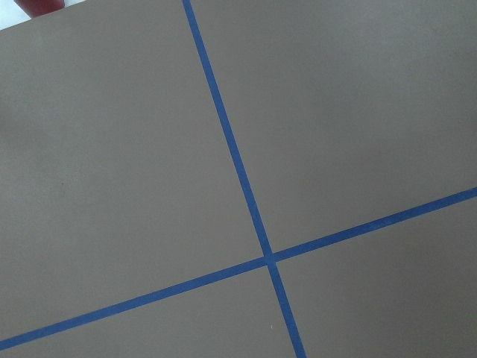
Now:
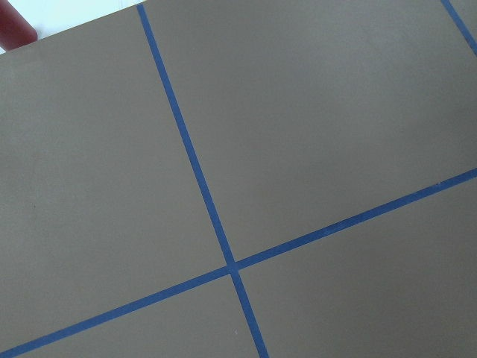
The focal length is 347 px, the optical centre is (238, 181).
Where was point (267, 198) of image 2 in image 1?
[309, 187]
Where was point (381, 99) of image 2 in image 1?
[438, 86]
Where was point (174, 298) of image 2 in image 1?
[206, 288]
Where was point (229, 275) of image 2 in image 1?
[265, 267]
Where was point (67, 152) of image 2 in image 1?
[97, 128]
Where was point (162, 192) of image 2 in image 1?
[196, 175]
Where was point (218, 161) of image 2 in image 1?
[257, 145]
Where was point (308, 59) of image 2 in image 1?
[359, 38]
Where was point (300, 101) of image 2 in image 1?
[349, 84]
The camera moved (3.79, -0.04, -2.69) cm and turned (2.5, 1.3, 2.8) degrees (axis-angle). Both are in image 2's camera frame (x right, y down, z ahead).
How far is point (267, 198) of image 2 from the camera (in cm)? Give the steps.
Match in image 1: (309, 187)
Lens distortion: small
Corrected for the turn = (309, 187) rotated by (-2.5, -1.3, -2.8) degrees = (302, 199)
Disparity in x = 302 − 267 = 35 px
Pixels from centre = 302 − 238 = 64 px
Depth = (focal length × move right − pixels from centre × move ahead) / disparity = (347 × 3.79 − 64 × (-2.69)) / 35 = (1315.13 − (-172.16)) / 35 = 1487.29 / 35 = 42.5 cm
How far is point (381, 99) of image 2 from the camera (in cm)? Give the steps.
Match in image 1: (438, 86)
Lens distortion: small
Corrected for the turn = (438, 86) rotated by (-2.5, -1.3, -2.8) degrees = (421, 94)
Disparity in x = 421 − 381 = 40 px
Pixels from centre = 421 − 238 = 183 px
Depth = (focal length × move right − pixels from centre × move ahead) / disparity = (347 × 3.79 − 183 × (-2.69)) / 40 = (1315.13 − (-492.27)) / 40 = 1807.4 / 40 = 45.2 cm
